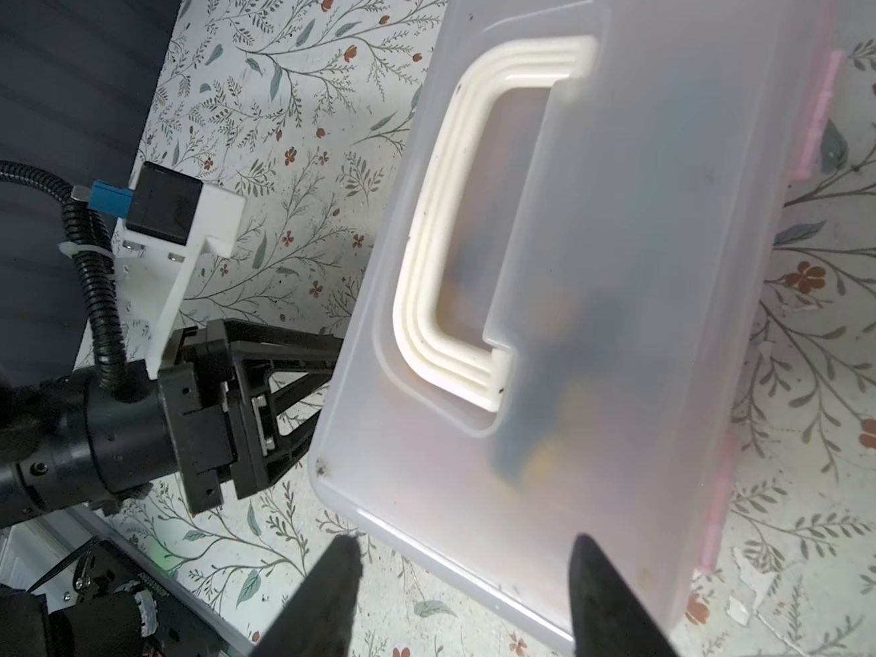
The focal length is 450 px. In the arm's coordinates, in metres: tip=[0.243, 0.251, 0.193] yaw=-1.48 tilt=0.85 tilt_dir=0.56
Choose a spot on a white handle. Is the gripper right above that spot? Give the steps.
White handle: at (467, 370)
Going straight down, the gripper lands at: (540, 519)
Offset right in the image ≈ -0.022 m
Offset up in the image ≈ 0.045 m
Image right, in the arm's axes = (cos(yaw), sin(yaw)) = (cos(-1.48), sin(-1.48)) = (0.091, -0.996)
Image up, in the arm's axes = (-sin(yaw), cos(yaw)) = (0.996, 0.091)
Move = offset right × image right + offset up × image up = -0.022 × (0.091, -0.996) + 0.045 × (0.996, 0.091) = (0.043, 0.026) m
Target = tip + move = (0.243, 0.251) + (0.043, 0.026) = (0.286, 0.277) m
Length of the move = √(0.043² + 0.026²) = 0.050 m
Lined up (within 0.02 m)? 0.050 ≥ 0.02, so no
